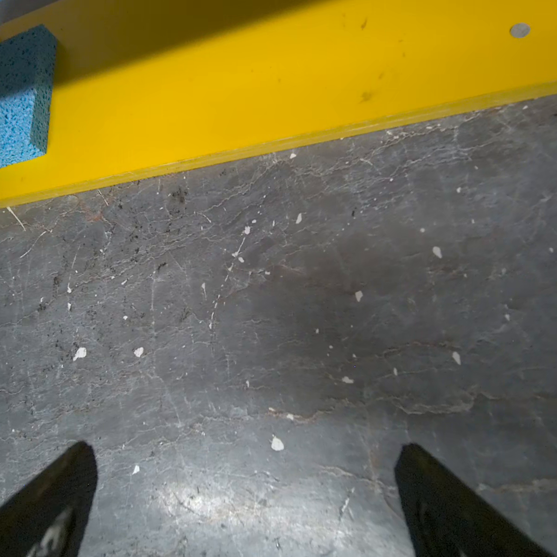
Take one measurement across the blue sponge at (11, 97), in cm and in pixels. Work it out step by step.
Actual span ≈ 12.1 cm
Edge pixels: (5, 166), (18, 35)
Apparent span = √((18 − 5)² + (166 − 35)²) = 132 px
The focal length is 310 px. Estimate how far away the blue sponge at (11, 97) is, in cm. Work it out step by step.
Distance = focal length × actual span ÷ apparent span = 310 × 12.1 ÷ 132 = 28.4 cm
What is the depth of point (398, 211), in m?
0.20
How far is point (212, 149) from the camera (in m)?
0.23
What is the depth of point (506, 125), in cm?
18.7
